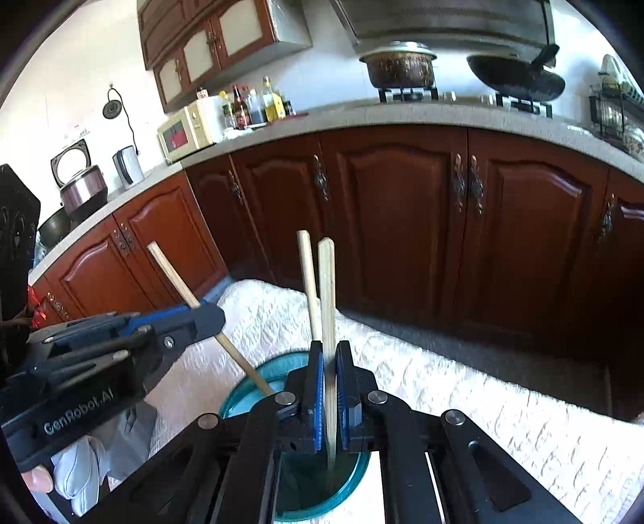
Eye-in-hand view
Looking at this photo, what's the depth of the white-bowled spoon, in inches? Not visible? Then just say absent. absent
Where in the image do you see a microwave, and how far from the camera (in inches)? Not visible? Then just say absent. column 185, row 131, 39.9 inches
